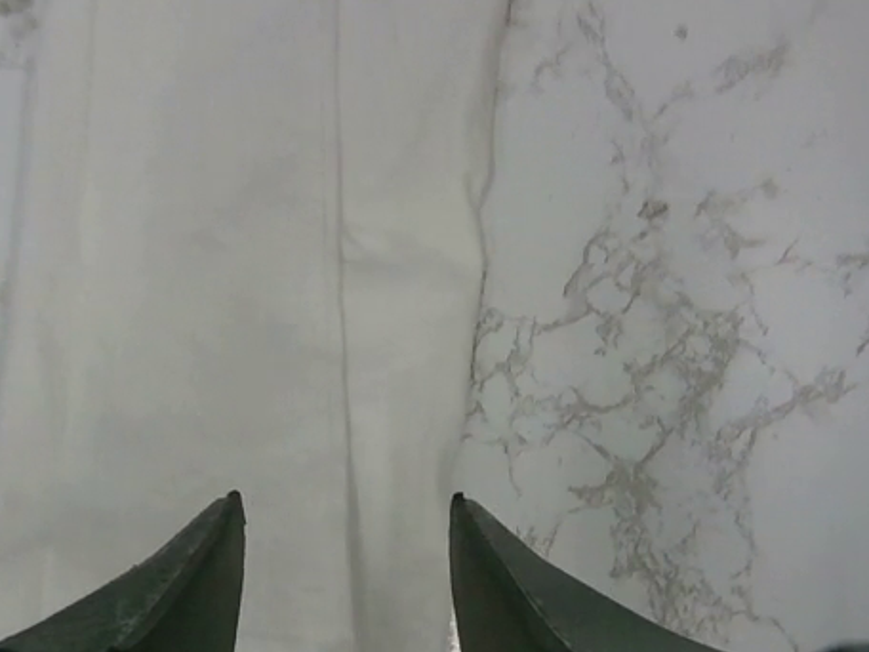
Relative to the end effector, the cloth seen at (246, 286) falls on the left.
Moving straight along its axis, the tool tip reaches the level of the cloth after 14.3cm.
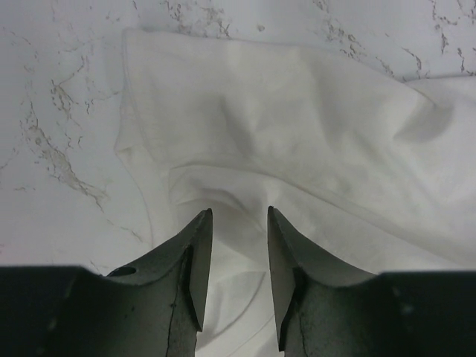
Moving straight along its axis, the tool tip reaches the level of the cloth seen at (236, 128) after 4.5cm.
